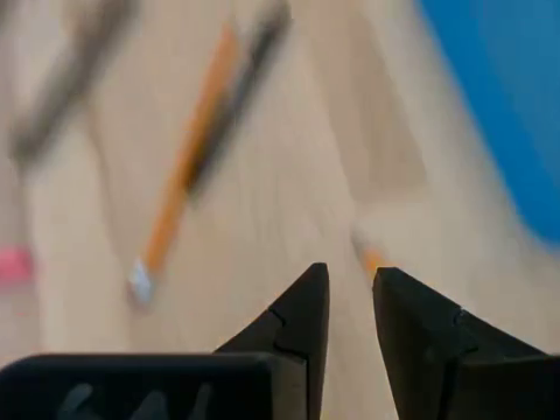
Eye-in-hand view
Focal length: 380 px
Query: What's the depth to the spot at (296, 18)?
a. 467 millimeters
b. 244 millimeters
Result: b
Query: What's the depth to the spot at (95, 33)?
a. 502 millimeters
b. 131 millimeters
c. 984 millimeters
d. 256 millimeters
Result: d
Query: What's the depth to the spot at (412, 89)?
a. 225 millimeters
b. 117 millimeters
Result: a
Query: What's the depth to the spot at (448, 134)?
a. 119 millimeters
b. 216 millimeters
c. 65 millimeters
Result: b
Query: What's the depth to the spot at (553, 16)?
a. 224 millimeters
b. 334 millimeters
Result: a
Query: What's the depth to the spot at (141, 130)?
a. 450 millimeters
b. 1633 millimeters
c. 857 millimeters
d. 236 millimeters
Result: d
